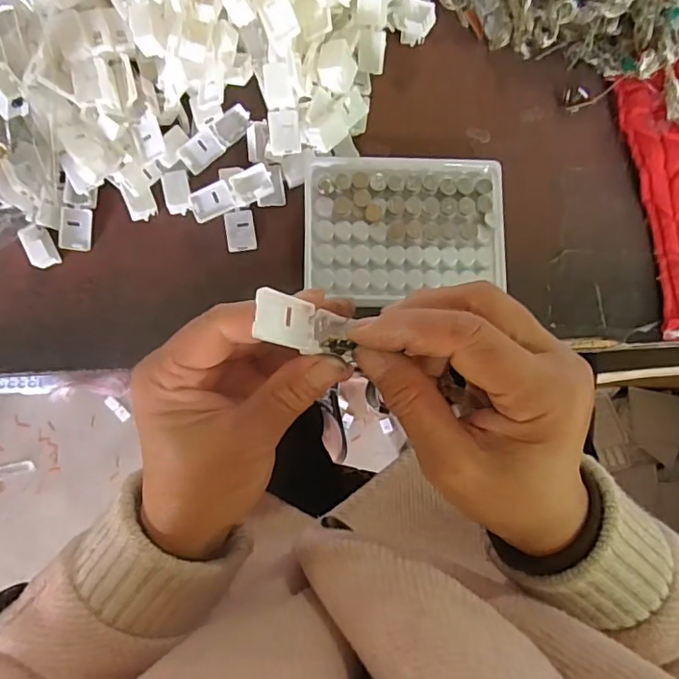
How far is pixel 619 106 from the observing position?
396mm

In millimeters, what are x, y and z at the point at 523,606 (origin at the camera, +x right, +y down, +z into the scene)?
(83, 120, 246)

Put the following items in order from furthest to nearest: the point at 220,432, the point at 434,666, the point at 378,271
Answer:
1. the point at 378,271
2. the point at 220,432
3. the point at 434,666

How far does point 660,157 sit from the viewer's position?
0.391m

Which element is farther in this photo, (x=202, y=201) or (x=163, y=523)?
(x=202, y=201)

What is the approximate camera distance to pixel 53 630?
258 mm

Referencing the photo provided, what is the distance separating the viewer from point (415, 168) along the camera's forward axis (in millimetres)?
365

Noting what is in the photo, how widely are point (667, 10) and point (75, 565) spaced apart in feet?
1.648

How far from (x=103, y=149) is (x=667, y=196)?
38.8 centimetres

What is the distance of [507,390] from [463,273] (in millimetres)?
171

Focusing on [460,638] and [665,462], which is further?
[665,462]

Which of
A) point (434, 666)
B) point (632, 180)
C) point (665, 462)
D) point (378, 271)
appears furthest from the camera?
point (665, 462)

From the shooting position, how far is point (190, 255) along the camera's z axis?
37.0 cm

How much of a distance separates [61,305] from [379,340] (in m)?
0.252

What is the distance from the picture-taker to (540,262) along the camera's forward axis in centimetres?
38.6

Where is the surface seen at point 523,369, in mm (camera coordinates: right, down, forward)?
(66, 11, 196)

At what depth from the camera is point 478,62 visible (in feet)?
1.322

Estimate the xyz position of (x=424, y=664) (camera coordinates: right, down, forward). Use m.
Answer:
(0.031, 0.118, 0.198)

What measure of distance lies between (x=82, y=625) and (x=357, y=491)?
201mm

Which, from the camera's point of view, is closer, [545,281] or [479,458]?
[479,458]

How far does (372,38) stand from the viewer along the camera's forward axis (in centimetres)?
37.4

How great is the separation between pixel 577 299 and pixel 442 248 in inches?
4.27

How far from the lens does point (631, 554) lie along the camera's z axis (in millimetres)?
243
